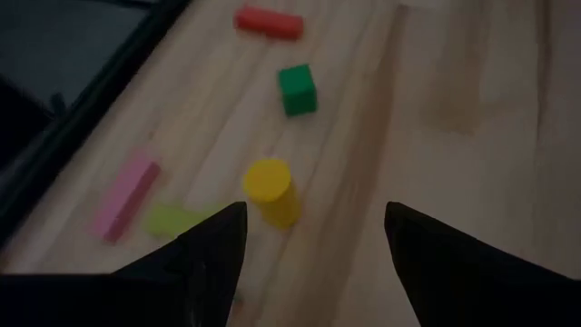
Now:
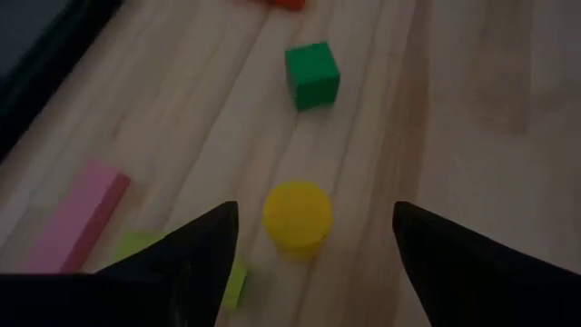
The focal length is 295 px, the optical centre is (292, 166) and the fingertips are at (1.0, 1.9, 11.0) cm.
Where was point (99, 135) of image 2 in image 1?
[140, 135]
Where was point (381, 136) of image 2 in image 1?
[351, 136]
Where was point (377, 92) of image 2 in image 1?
[350, 102]
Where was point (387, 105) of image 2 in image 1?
[357, 113]
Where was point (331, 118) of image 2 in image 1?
[313, 122]
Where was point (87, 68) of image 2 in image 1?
[136, 85]
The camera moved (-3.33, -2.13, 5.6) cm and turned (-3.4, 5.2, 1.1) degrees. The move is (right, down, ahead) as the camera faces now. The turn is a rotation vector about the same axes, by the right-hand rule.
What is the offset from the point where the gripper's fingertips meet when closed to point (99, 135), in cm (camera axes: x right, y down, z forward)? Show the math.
Match in image 1: (140, 135)
Lens distortion: small
With the camera's turn undone = (140, 135) rotated by (3.4, -5.2, -1.1) degrees = (102, 118)
Shift in y = 118 - 135 = -17 px
Pixels from centre = 118 - 166 = -48 px
Depth = (focal length · move down - pixels from centre · move ahead) / shift = (295 · (-2.13) - (-48) · 5.6) / (-17) = (-628.35 - (-268.8)) / (-17) = -359.55 / (-17) = 21.2 cm
Right of the camera ≈ -14.1 cm
Down from the camera ≈ -2.2 cm
Offset = (right, down, depth) - fingertips = (-14.1, -2.2, 21.2) - (1.0, 1.9, 11.0) = (-15.1, -4.1, 10.2) cm
Between the fingers? no
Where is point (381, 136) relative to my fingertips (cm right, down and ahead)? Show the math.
Match in image 1: (351, 136)
Lens distortion: small
With the camera's turn undone = (351, 136) rotated by (3.4, -5.2, -1.1) degrees = (323, 118)
Shift in x = 323 - 381 = -58 px
Pixels from centre = 323 - 292 = 31 px
Depth = (focal length · move right - pixels from centre · move ahead) / shift = (295 · (-3.33) - 31 · 5.6) / (-58) = (-982.35 - 173.6) / (-58) = -1155.95 / (-58) = 19.9 cm
Right of the camera = (x - centre x) · depth / focal length = (381 - 292) · 19.9 / 295 = 6.0 cm
Down from the camera = (y - centre y) · depth / focal length = (136 - 166) · 19.9 / 295 = -2.0 cm
Offset = (right, down, depth) - fingertips = (6.0, -2.0, 19.9) - (1.0, 1.9, 11.0) = (5.0, -3.9, 8.9) cm
Between the fingers? no
